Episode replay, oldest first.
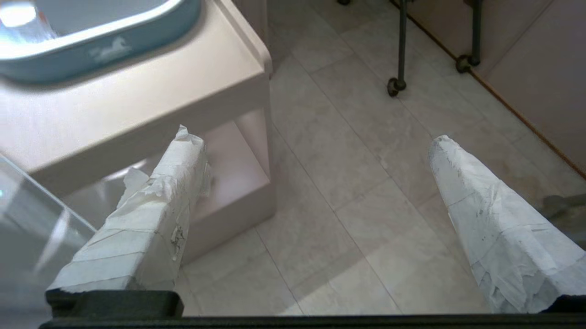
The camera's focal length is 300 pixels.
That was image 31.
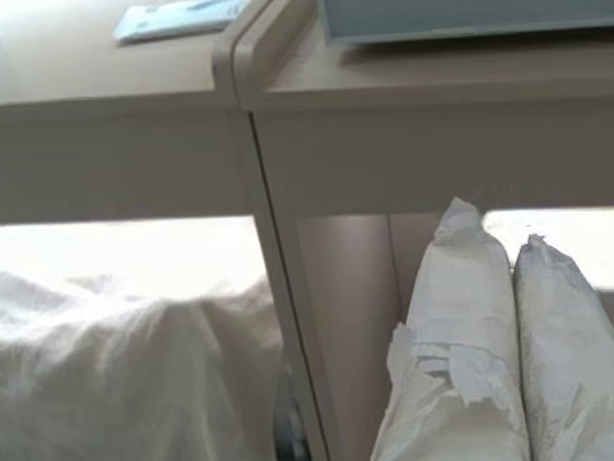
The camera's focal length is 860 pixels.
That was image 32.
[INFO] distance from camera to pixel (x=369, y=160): 0.66 metres
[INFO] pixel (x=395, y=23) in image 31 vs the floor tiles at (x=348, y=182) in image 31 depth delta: 0.45 metres
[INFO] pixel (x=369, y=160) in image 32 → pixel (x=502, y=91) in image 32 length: 0.11 metres
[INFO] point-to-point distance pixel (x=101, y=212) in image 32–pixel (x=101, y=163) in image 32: 0.05 metres
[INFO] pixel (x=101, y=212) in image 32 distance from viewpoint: 0.74 metres
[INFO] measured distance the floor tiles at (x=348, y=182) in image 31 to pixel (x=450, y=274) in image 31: 0.58 metres
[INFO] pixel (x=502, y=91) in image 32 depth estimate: 0.60 metres
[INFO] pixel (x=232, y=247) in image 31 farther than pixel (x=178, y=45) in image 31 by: 0.74 metres
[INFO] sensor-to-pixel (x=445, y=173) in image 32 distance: 0.65 metres
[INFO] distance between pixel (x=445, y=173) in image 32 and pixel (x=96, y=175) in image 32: 0.27 metres
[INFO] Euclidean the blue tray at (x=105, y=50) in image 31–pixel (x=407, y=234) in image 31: 1.27 metres
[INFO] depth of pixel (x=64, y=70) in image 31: 0.44 metres
